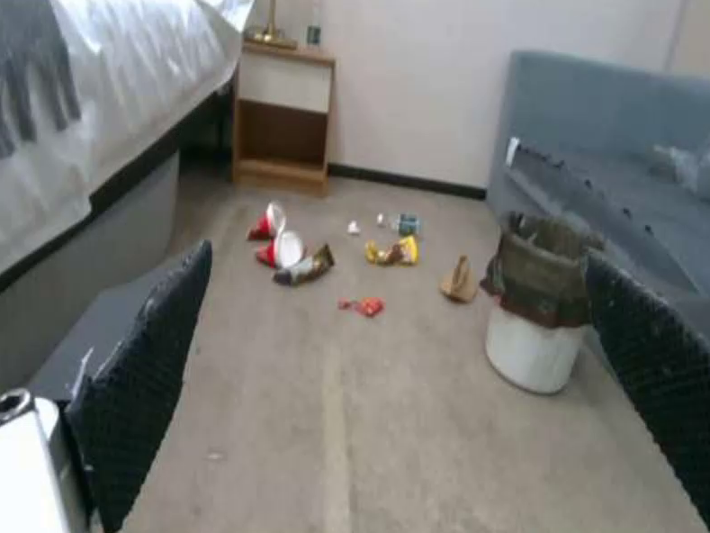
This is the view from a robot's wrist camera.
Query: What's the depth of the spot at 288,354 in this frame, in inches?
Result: 38.3 in
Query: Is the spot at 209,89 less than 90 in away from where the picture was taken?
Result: Yes
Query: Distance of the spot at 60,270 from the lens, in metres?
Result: 0.802 m
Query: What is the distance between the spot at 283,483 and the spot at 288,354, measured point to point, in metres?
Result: 0.294 m
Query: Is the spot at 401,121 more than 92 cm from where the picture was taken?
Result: Yes
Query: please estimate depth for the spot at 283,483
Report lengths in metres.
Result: 0.705 m
